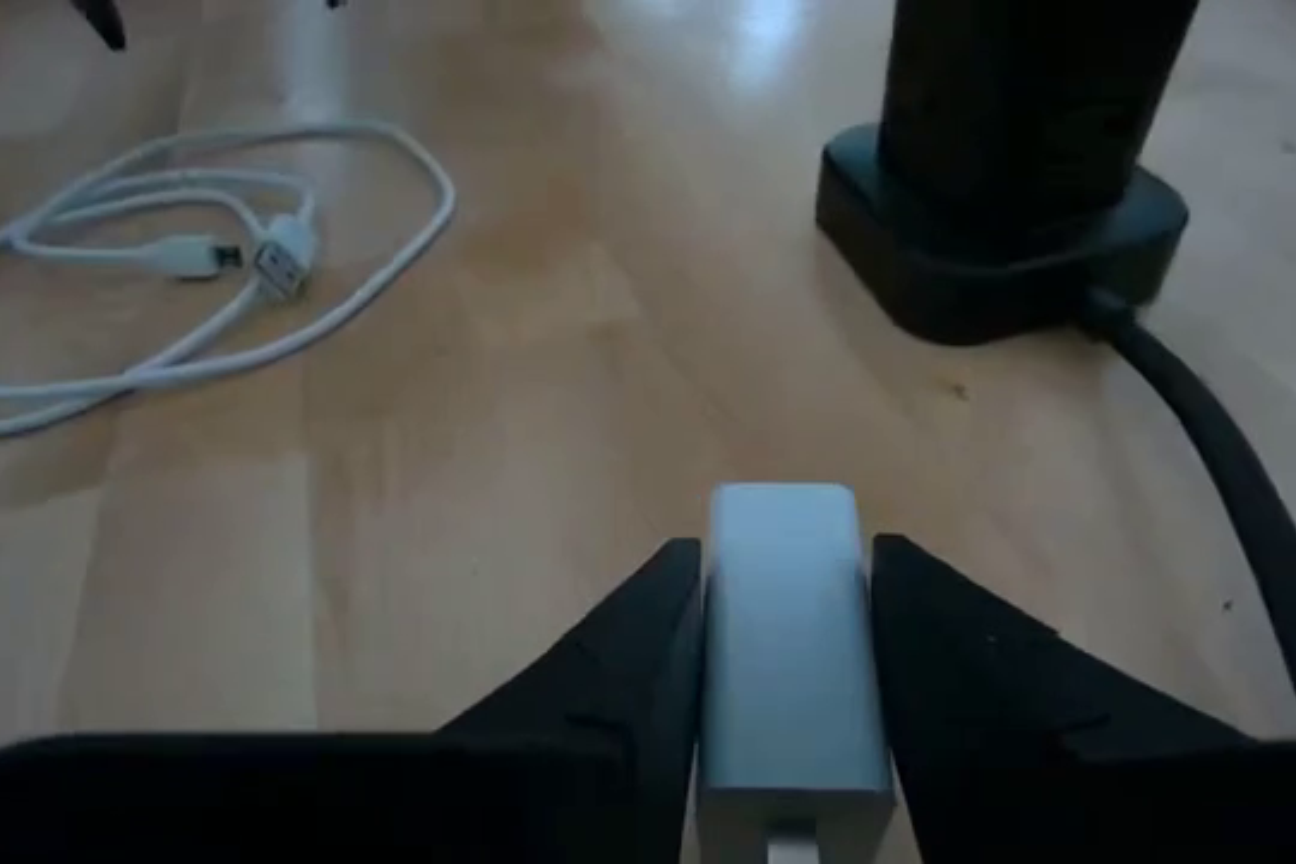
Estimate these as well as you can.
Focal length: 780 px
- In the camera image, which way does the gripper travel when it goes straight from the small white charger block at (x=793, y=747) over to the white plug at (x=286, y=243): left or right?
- Left
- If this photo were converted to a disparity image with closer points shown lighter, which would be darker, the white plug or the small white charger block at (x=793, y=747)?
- The white plug
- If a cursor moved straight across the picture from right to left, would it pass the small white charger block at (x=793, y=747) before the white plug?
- Yes
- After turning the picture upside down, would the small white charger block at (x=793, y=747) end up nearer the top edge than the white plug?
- Yes
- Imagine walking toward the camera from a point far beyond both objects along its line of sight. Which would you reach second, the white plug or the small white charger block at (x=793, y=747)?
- The small white charger block
